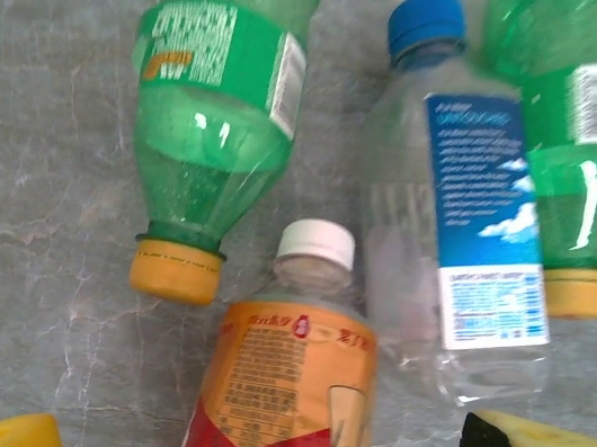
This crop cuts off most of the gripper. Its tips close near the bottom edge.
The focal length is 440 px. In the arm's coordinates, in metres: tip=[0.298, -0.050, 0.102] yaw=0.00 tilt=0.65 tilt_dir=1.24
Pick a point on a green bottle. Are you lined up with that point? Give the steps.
Green bottle: pixel (219, 64)
Where the gripper would land if lowered straight down: (225, 407)
Gap right in the image ≈ -0.003 m
Gap up in the image ≈ 0.103 m
Image right, in the arm's axes = (cos(yaw), sin(yaw)) = (cos(0.00), sin(0.00)) = (1.000, 0.000)
Image up, in the arm's axes = (-sin(yaw), cos(yaw)) = (0.000, 1.000)
Move = gap right · image right + gap up · image up = -0.003 · (1.000, 0.000) + 0.103 · (0.000, 1.000) = (-0.003, 0.103) m
Goal = tip + move = (0.298, -0.050) + (-0.003, 0.103) = (0.295, 0.053) m
Length of the move = √((-0.003)² + 0.103²) = 0.103 m
Lined up (within 0.02 m)? 0.103 ≥ 0.02, so no
